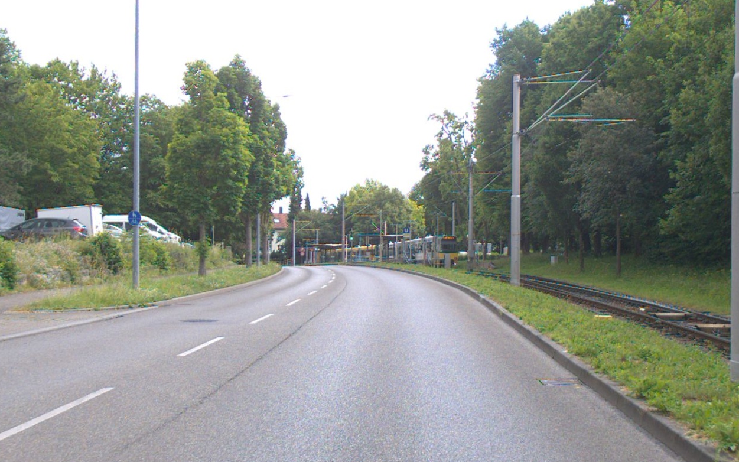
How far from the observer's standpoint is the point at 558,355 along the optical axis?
530 inches

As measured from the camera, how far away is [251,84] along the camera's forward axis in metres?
50.6

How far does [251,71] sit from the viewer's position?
166ft

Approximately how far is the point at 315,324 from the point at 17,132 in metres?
57.5

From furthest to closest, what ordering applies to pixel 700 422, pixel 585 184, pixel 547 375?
pixel 585 184
pixel 547 375
pixel 700 422

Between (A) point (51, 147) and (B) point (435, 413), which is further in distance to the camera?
(A) point (51, 147)

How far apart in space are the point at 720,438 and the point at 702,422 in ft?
2.08

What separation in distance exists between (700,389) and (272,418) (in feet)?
13.6

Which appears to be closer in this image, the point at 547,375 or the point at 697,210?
the point at 547,375

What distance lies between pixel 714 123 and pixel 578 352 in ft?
62.7

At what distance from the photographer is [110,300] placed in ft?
78.9

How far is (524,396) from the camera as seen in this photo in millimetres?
10022

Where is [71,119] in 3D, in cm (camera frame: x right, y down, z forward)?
(-2210, -791, 7105)

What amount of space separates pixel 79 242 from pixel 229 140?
7.19m

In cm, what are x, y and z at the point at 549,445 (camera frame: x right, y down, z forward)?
(142, 162, 753)

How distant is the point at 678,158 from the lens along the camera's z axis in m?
44.8

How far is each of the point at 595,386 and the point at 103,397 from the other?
535 centimetres

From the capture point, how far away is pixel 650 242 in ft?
188

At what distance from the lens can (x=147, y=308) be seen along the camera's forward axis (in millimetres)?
24387

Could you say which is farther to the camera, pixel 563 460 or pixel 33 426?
pixel 33 426

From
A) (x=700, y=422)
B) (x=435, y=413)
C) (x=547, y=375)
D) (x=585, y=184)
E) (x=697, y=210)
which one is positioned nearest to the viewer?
(x=700, y=422)

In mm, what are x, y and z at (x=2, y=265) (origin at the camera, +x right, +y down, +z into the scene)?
(-10652, 963, 27704)

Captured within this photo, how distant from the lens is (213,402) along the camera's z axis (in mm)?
9509
